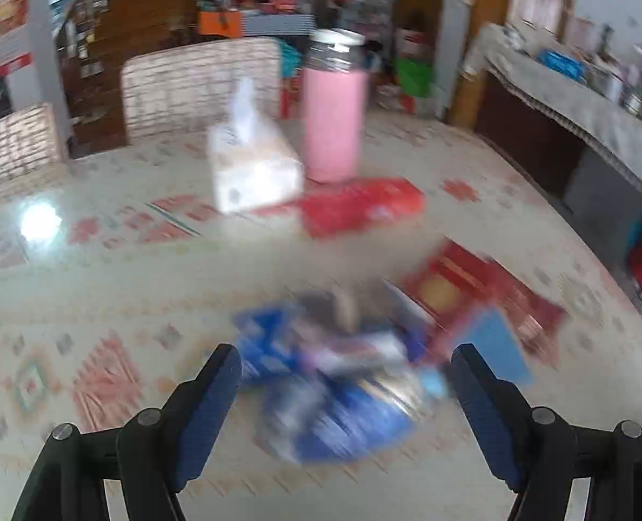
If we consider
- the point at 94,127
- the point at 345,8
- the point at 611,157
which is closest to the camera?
the point at 611,157

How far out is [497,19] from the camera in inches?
72.64

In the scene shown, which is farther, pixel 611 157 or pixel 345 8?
pixel 345 8

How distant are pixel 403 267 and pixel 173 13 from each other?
3.402 metres

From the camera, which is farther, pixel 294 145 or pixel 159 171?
pixel 294 145

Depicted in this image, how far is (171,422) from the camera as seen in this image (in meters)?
0.072

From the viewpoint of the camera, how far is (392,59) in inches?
127.56

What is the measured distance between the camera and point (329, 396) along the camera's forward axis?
0.615ft

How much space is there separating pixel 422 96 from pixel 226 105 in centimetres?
253.7

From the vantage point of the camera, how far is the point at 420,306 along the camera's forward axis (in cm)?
22.0

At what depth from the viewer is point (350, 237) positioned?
34.5cm

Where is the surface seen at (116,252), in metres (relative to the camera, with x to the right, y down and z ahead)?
(-0.231, -0.008, 0.323)

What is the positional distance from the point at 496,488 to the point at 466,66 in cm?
185.4

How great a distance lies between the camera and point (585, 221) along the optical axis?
141.6 cm

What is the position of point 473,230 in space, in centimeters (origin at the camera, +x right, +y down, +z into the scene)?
(17.9, -3.5, 36.0)

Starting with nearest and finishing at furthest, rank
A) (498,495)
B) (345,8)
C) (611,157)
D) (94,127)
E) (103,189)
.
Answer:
(498,495)
(103,189)
(611,157)
(94,127)
(345,8)

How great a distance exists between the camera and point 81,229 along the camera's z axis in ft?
1.152

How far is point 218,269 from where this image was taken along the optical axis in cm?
31.1

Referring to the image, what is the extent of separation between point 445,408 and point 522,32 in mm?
1783

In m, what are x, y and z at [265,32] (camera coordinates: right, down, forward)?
(-0.484, -1.831, 2.199)

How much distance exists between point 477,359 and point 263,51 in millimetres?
836

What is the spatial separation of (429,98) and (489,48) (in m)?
1.562

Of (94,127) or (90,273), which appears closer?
(90,273)
